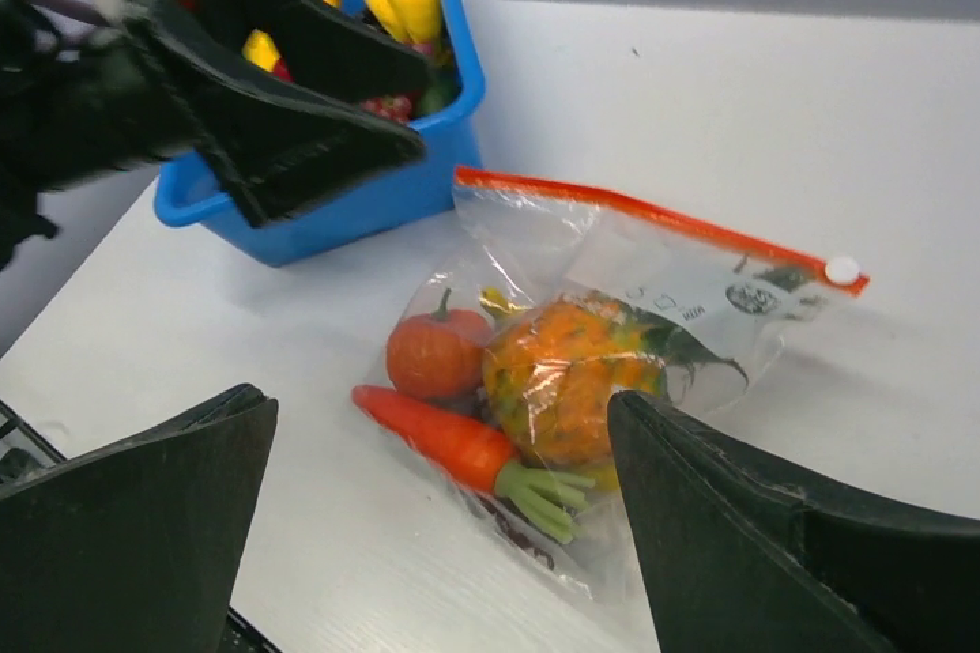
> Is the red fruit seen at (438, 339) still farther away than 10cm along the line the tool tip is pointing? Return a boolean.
true
